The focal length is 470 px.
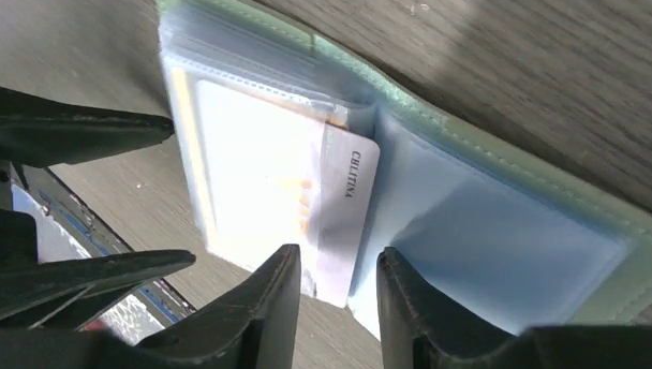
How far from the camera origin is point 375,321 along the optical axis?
0.560ft

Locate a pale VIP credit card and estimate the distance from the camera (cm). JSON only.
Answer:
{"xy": [346, 205], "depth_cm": 13.3}

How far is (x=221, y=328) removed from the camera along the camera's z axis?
0.080 metres

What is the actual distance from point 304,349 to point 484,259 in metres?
0.168

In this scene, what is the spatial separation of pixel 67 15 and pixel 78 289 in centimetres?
12.6

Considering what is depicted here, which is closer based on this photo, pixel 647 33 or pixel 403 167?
pixel 647 33

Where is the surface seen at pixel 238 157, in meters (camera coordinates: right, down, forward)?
(-0.026, -0.008, 0.142)

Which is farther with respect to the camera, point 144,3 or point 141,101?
point 141,101

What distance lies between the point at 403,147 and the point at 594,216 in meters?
0.046

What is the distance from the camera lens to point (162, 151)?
233 mm

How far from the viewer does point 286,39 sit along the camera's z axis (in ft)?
0.416

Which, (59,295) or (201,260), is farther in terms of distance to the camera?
(201,260)

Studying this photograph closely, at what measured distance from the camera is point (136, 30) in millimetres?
182

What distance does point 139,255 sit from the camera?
0.584 feet

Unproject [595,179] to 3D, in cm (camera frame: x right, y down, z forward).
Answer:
(5.7, -0.1, 9.6)

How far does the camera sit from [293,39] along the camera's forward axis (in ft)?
0.413

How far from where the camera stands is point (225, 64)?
0.406ft
